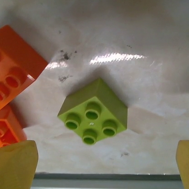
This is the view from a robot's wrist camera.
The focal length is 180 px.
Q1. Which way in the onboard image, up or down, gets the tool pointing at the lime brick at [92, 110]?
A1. up

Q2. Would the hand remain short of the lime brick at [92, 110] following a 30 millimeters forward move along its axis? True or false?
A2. false

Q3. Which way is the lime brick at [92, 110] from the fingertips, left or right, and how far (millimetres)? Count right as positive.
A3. -8

